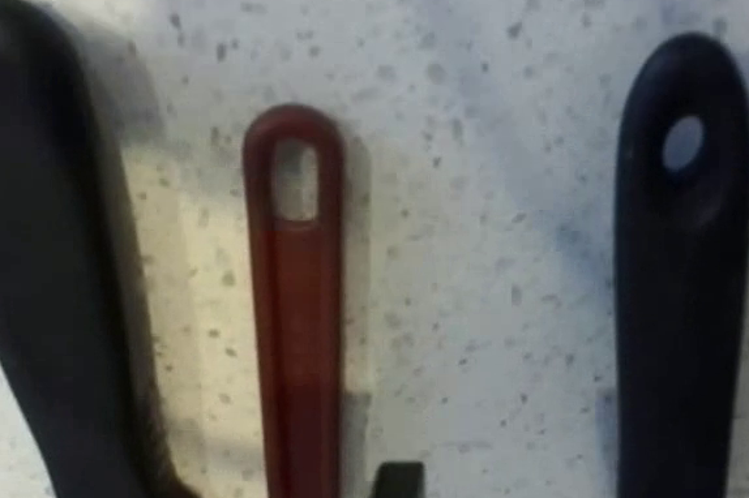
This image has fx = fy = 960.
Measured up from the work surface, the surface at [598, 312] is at 0 in.
